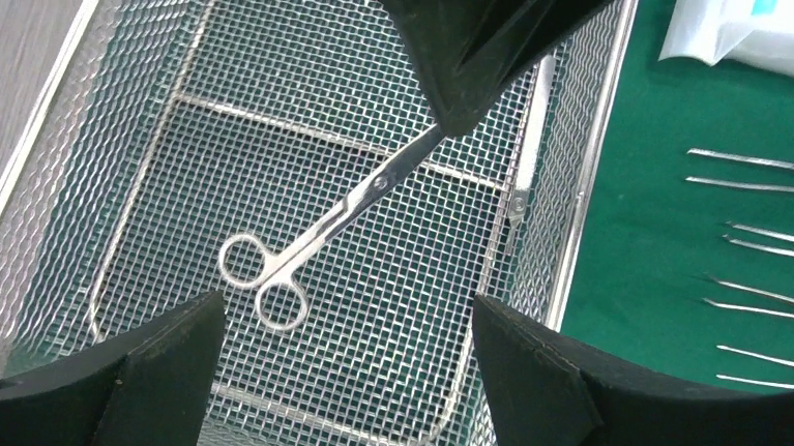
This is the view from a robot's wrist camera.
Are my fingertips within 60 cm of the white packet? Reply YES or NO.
YES

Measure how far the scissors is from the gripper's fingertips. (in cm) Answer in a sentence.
Right now, the scissors is 6.8 cm from the gripper tips.

